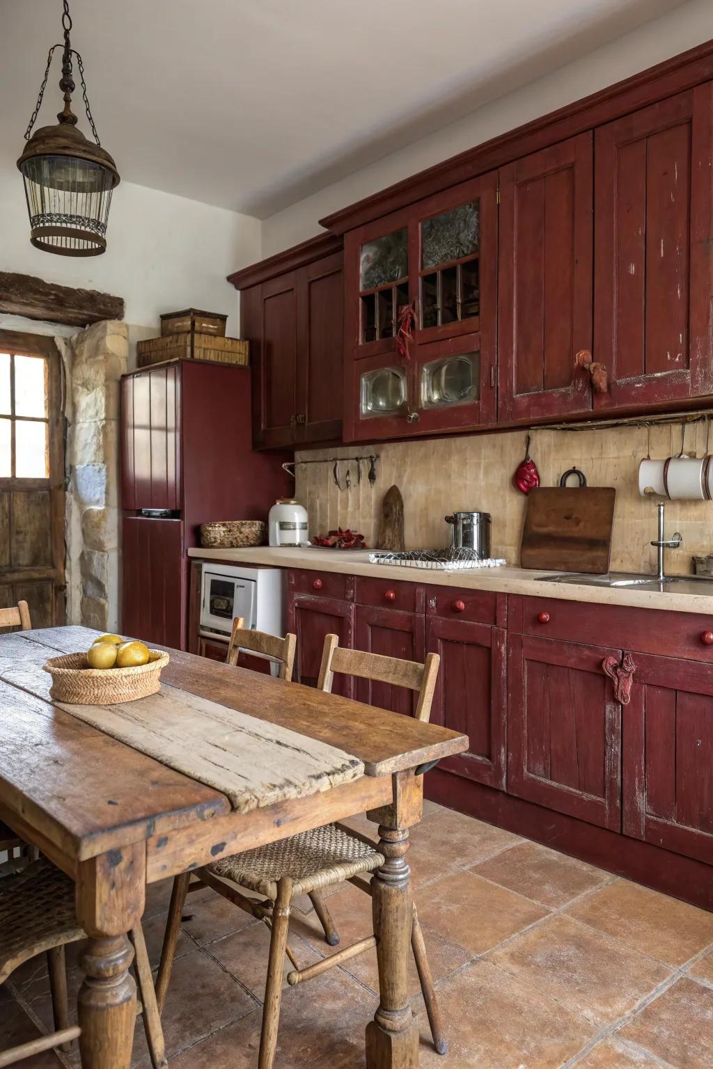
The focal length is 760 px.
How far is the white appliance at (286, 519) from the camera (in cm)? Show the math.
Opposite edges: (288, 498), (288, 546)
Actual size ≈ 27.4 cm
Apparent size = 546 - 498 = 48 px
Depth = focal length · actual size / apparent size = 760 · 27.4 / 48 = 433.8 cm
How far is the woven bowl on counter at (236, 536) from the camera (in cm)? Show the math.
Opposite edges: (199, 534), (266, 534)
Actual size ≈ 37.5 cm
Apparent size = 266 - 199 = 67 px
Depth = focal length · actual size / apparent size = 760 · 37.5 / 67 = 425.4 cm
